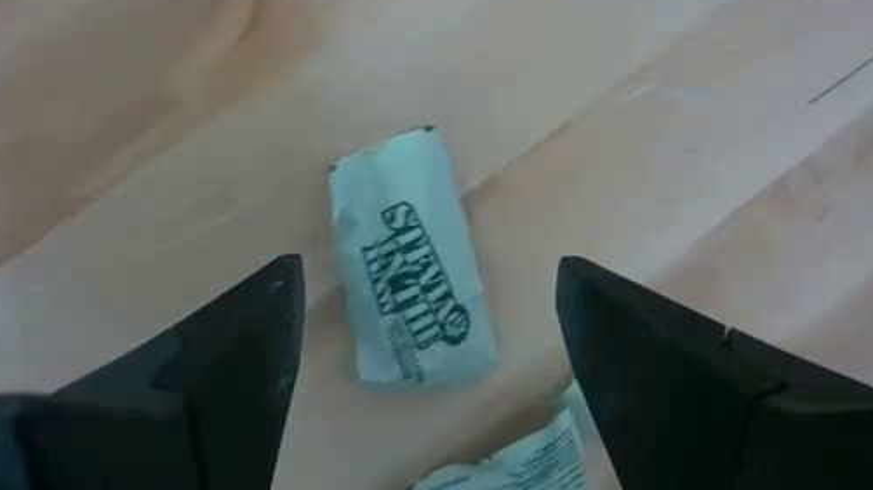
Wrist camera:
How wide is the green-white packet at (x=418, y=310) where the fingers would close on it? Use centimeters. Roughly is fine.
3

distance from camera to the green-white packet at (x=418, y=310)? Use centimeters. Roughly is fine.
12

What's the overall length of the green-white packet at (x=418, y=310)? Use centimeters. Roughly is fine.
5

